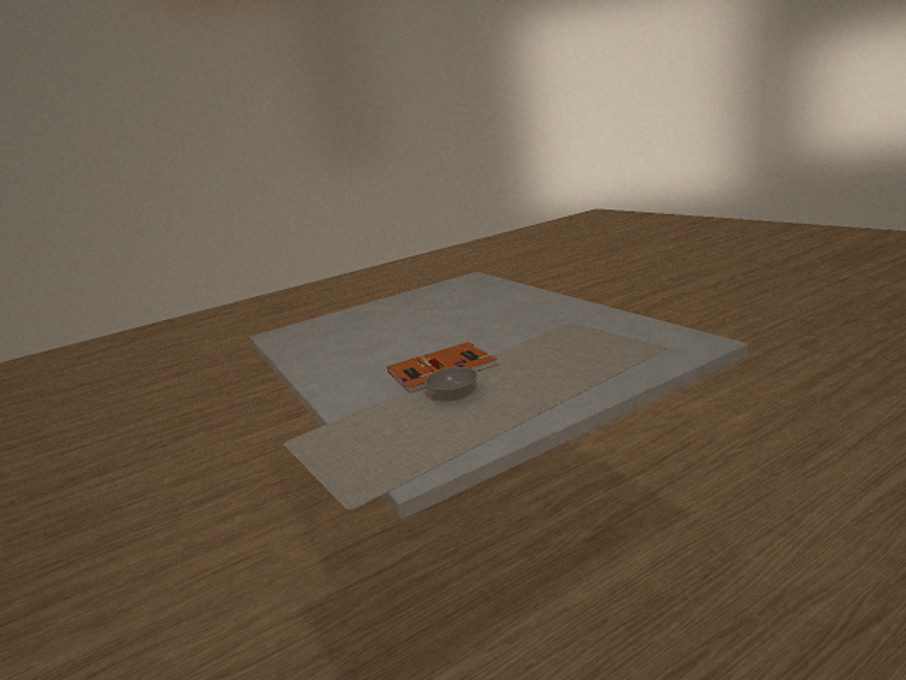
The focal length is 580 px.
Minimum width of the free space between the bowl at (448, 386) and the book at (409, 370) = 12 millimetres
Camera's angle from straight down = 70°
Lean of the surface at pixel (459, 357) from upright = 90°
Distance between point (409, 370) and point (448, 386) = 108 millimetres
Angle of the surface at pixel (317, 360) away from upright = 90°
